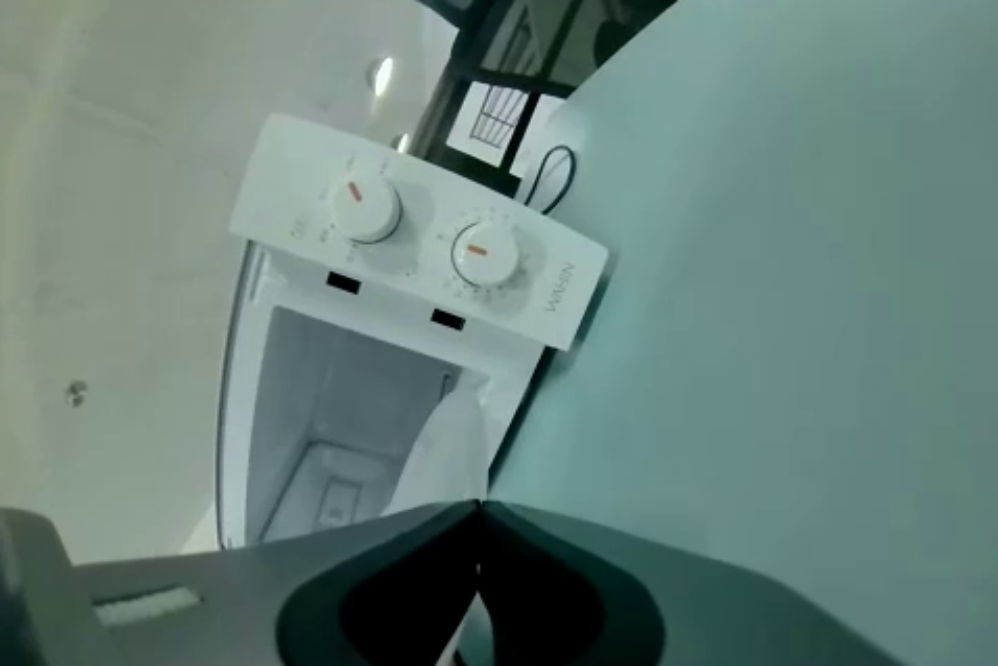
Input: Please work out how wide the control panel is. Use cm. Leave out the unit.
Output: 8.5
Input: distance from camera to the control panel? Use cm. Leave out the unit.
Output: 19.6
